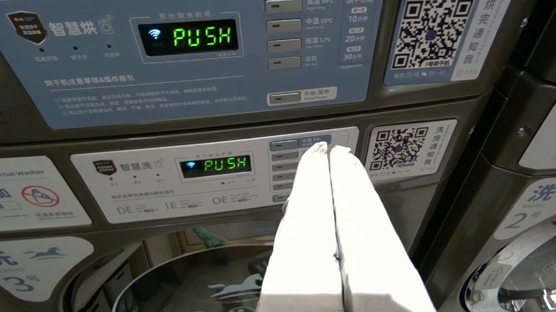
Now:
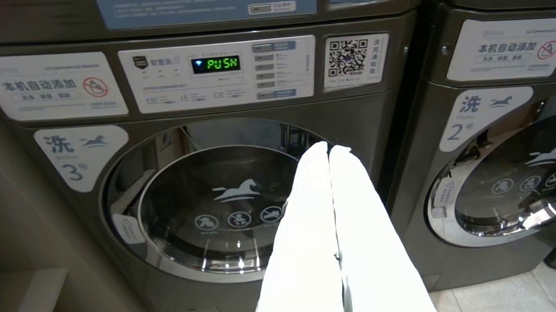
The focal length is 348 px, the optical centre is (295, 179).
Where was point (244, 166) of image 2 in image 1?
[249, 264]
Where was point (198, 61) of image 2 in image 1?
[190, 163]
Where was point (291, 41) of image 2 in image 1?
[325, 135]
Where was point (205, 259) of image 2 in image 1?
out of view
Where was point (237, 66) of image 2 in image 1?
[246, 167]
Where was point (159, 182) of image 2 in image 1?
[138, 284]
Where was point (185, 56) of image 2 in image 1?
[171, 158]
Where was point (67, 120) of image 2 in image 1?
[4, 232]
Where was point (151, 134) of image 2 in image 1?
[126, 243]
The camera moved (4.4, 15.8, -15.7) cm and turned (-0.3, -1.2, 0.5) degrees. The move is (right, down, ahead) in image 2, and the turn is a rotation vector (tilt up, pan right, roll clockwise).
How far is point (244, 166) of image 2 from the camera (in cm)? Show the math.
In image 1: (249, 264)
Lens distortion: small
Corrected for the turn = (249, 264) rotated by (0.3, 1.2, -0.5) degrees = (257, 262)
Parallax in y = 262 - 166 = 96 px
Pixels from centre = 262 - 179 = 83 px
Depth = (focal length · move down - pixels from centre · move ahead) / parallax = (348 · 15.8 - 83 · (-15.7)) / 96 = (5498.4 - (-1303.1)) / 96 = 6801.5 / 96 = 70.8 cm
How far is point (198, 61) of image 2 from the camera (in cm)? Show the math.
In image 1: (190, 163)
Lens distortion: small
Corrected for the turn = (190, 163) rotated by (0.3, 1.2, -0.5) degrees = (198, 162)
Parallax in y = 162 - 61 = 101 px
Pixels from centre = 162 - 179 = -17 px
Depth = (focal length · move down - pixels from centre · move ahead) / parallax = (348 · 15.8 - (-17) · (-15.7)) / 101 = (5498.4 - 266.9) / 101 = 5231.5 / 101 = 51.8 cm
